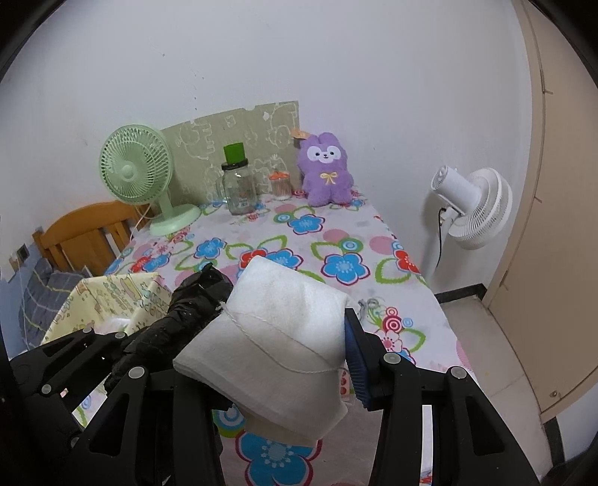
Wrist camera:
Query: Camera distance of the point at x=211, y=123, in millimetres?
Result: 572
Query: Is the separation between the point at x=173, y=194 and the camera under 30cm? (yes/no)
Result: no
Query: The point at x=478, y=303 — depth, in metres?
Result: 1.069
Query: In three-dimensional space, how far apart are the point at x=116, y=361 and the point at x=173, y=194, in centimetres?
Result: 73.8
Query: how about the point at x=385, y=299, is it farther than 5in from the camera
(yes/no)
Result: yes
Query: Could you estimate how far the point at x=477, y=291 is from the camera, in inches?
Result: 43.3
